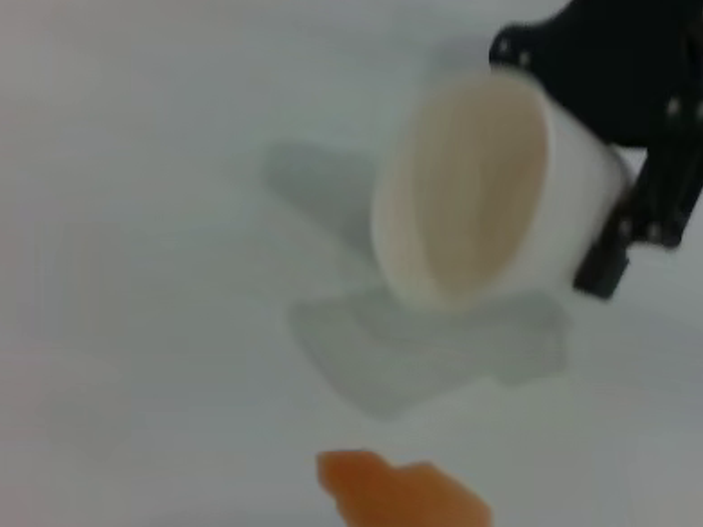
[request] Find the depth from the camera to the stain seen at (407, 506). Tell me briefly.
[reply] Maybe 35.0 centimeters.
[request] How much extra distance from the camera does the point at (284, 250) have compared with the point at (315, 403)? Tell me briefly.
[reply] Roughly 6.6 centimeters.
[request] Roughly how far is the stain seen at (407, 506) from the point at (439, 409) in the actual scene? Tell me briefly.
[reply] My estimate is 4.8 centimeters.
